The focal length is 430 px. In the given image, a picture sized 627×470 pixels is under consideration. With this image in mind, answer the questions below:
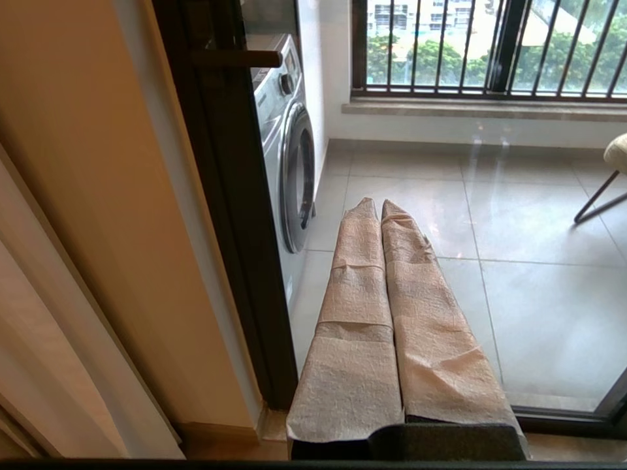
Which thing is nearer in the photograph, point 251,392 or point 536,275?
point 251,392

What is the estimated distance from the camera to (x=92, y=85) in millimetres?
577

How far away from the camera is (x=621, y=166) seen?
1.532 meters

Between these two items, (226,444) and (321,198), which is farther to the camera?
(321,198)

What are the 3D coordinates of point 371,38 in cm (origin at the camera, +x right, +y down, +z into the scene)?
(27.8, -93.5, 202.4)

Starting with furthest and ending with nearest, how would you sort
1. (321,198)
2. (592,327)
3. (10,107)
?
1. (321,198)
2. (592,327)
3. (10,107)

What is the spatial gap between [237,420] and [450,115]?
1.685 metres

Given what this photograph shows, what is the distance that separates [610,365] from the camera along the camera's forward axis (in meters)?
1.307

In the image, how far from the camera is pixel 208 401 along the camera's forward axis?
1085 millimetres

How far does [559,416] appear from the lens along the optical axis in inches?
43.90

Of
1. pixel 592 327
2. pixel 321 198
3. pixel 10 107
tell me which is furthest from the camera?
pixel 321 198

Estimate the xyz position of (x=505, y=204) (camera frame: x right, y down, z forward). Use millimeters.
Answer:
(876, -134, 1881)

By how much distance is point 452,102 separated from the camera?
6.819 feet

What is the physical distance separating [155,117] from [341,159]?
1.631 m

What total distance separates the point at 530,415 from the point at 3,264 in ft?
4.110

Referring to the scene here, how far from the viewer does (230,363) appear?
0.964 m

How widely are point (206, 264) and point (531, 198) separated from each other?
1.635 meters

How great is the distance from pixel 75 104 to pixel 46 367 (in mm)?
469

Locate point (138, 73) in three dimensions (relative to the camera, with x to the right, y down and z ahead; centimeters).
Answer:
(-22.3, -20.7, 56.3)

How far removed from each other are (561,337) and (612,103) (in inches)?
50.85

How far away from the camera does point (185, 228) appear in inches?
28.31

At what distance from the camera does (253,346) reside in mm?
1055

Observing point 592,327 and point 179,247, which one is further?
point 592,327
